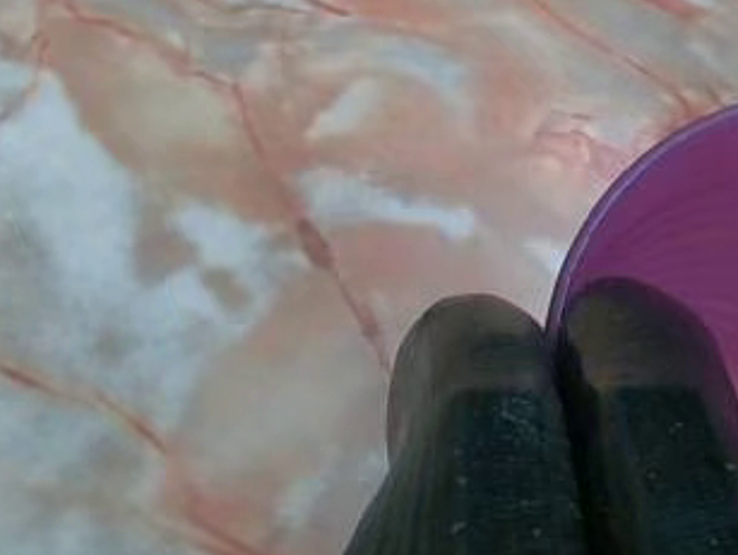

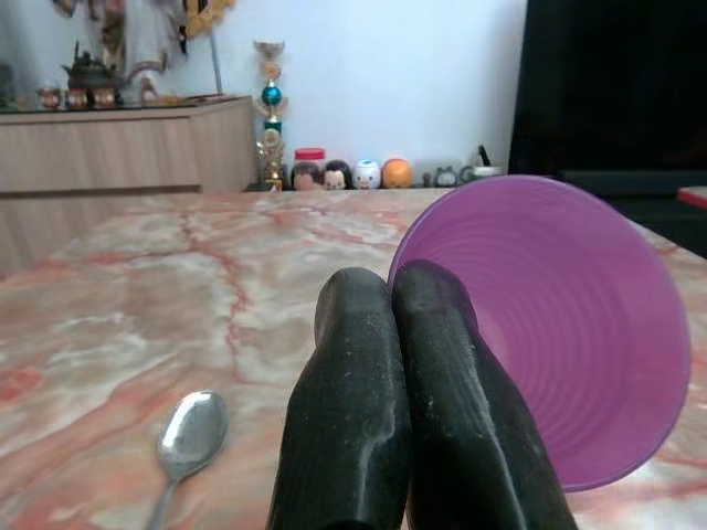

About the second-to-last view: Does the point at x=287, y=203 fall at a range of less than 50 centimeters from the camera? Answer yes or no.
Yes
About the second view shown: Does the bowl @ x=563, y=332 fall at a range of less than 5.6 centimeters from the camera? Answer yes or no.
No
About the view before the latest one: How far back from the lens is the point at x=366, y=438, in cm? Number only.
18.3
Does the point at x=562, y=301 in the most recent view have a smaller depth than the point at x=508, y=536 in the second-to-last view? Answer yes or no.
No
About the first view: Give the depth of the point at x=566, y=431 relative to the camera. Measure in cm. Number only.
7.8
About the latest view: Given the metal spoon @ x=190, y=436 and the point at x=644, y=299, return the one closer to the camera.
point at x=644, y=299
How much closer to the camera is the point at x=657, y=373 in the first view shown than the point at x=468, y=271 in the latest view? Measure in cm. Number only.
7.3
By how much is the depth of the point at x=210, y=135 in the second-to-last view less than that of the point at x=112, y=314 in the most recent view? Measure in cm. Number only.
24.5
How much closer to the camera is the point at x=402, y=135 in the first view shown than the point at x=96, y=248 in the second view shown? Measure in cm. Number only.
42.7
